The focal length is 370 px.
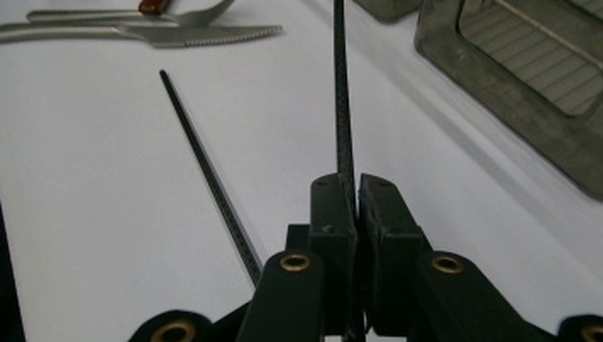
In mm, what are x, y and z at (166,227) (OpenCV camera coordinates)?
(-70, 29, 193)

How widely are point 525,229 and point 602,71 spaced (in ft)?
0.245

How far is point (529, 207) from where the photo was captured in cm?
17.7

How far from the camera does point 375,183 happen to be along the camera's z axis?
96 mm

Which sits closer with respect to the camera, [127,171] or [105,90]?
[127,171]

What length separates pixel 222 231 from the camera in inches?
7.42

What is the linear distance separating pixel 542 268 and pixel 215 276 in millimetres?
149

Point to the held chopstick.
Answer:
(342,82)

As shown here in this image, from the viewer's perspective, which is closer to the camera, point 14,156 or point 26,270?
point 26,270

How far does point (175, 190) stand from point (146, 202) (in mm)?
16

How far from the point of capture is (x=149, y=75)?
0.855 ft

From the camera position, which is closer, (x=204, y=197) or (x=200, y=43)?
(x=204, y=197)

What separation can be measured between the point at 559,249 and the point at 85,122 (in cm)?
27.8

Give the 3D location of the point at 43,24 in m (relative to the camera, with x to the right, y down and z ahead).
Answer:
(-0.204, -0.116, 0.297)

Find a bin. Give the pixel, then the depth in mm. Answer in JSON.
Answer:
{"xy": [546, 82], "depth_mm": 220}

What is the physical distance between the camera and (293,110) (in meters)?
0.229

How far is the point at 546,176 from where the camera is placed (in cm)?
18.5

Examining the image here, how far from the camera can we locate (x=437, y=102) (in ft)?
0.721

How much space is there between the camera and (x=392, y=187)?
0.095m
